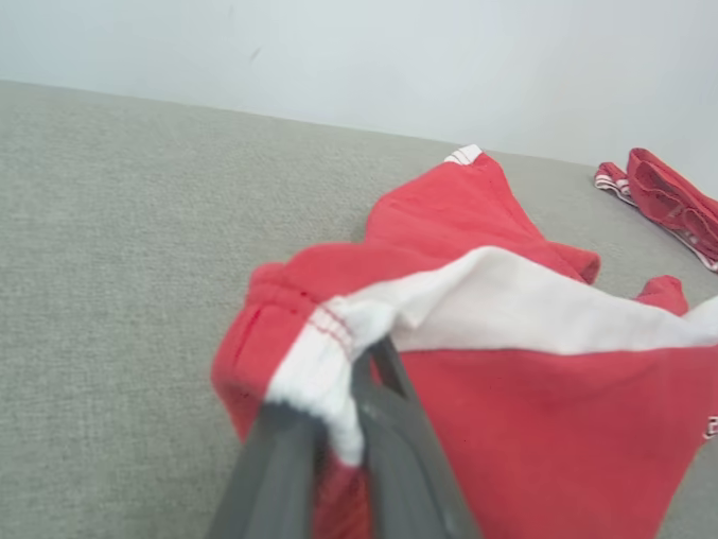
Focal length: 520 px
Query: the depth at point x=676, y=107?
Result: Close to 85.4cm.
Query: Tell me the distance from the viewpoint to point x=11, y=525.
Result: Depth: 12.1cm.
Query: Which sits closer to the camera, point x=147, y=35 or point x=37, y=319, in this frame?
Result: Point x=37, y=319 is in front.
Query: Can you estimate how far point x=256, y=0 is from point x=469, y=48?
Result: Somewhere around 27.1cm.
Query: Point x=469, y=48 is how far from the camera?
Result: That's 63.7cm.
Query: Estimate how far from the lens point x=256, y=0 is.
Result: I'd estimate 50.4cm.
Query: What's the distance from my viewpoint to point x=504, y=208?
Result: The depth is 33.1cm.
